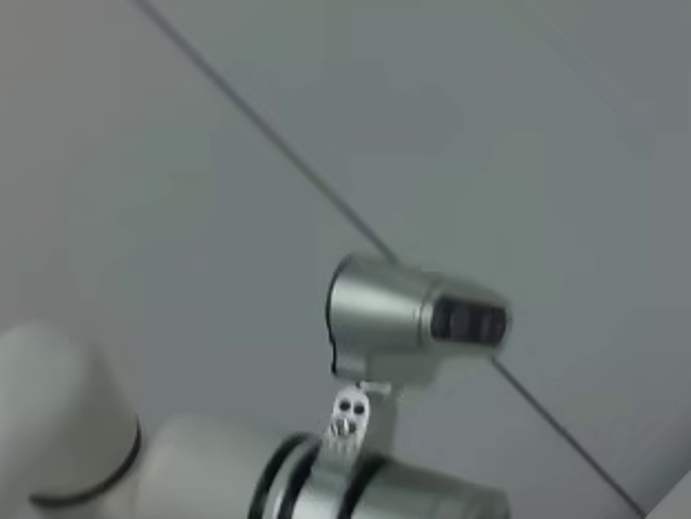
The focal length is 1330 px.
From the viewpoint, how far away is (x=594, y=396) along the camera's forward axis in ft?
2.971

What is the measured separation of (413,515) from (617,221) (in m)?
0.436

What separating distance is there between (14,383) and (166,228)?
0.317 m

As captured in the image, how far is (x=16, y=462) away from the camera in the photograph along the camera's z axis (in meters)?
0.536

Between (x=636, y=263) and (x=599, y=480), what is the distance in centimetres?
14.9

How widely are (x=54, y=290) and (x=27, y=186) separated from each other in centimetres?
6.7

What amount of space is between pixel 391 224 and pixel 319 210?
0.049 meters

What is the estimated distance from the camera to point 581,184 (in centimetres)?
89.7

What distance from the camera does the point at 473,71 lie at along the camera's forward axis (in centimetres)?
88.0

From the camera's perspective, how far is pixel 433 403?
0.887 m

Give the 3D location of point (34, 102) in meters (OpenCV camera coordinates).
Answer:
(-0.193, -0.098, 0.835)

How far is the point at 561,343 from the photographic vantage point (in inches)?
35.42

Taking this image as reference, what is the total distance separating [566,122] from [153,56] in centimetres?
27.6

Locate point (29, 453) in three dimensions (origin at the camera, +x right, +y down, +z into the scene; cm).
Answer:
(-12.6, 7.7, 53.8)

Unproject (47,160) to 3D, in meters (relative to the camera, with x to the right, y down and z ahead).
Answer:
(-0.186, -0.062, 0.837)

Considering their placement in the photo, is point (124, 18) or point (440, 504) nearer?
point (440, 504)

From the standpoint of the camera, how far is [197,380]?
860 millimetres

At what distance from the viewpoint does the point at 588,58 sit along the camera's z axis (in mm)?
894

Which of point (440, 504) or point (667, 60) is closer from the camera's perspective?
point (440, 504)

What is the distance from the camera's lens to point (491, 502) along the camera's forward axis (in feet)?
1.718

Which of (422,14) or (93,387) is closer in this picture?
(93,387)
